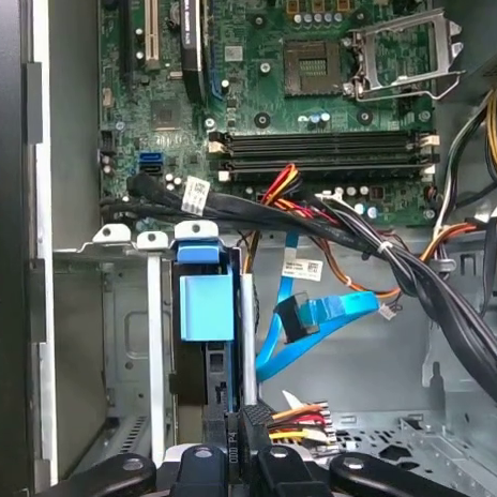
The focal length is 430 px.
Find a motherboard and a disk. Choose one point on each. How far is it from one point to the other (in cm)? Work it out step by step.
Motherboard: at (295, 87), depth ~ 31.1 cm
Disk: at (206, 321), depth ~ 17.0 cm
Gap in the image plane ~ 16.5 cm
Depth gap = 31.1 - 17.0 = 14.1 cm
Distance = sqrt(gap in the image plane**2 + depth gap**2) = sqrt(16.5**2 + 14.1**2) = 21.7 cm
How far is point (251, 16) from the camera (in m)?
0.315
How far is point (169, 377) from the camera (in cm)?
17.5
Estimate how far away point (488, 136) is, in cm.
28.5
